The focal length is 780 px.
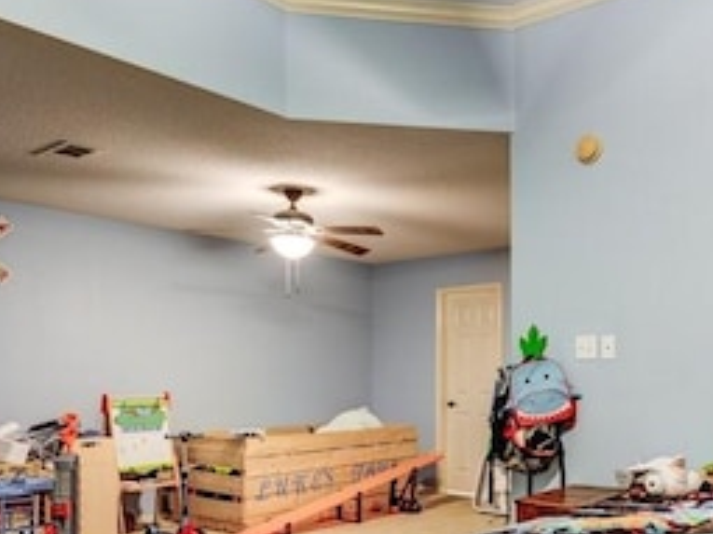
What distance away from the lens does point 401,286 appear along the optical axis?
25.4 ft

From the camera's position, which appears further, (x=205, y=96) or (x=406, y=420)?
(x=406, y=420)

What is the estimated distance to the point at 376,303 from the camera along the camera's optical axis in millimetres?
7982

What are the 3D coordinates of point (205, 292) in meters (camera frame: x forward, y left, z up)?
(6.86, 1.16, -0.24)

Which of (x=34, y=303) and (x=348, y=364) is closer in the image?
(x=34, y=303)

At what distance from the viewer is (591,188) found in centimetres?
361

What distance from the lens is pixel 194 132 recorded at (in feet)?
14.0

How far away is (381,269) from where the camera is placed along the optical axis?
7.95 metres

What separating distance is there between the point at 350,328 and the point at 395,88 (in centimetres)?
409

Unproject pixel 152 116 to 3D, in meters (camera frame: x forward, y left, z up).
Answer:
(4.07, 0.88, 0.66)

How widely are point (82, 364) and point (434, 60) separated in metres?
3.56

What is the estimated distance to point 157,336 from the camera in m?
6.53

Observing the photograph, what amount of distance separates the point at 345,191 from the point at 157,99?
5.42 feet

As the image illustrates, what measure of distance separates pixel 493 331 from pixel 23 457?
3971 mm

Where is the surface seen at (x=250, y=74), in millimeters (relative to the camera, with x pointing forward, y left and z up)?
(3873, 424, 835)

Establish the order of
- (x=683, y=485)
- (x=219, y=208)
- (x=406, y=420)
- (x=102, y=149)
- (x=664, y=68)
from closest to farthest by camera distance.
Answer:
(x=683, y=485) < (x=664, y=68) < (x=102, y=149) < (x=219, y=208) < (x=406, y=420)

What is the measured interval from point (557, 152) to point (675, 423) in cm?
143

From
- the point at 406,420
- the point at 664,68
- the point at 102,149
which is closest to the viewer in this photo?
the point at 664,68

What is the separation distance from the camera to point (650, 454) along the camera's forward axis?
10.6ft

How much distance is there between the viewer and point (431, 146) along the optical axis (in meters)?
4.28

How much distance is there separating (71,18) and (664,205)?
7.87 feet

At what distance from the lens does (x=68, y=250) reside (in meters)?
6.21

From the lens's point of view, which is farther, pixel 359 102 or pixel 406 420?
pixel 406 420
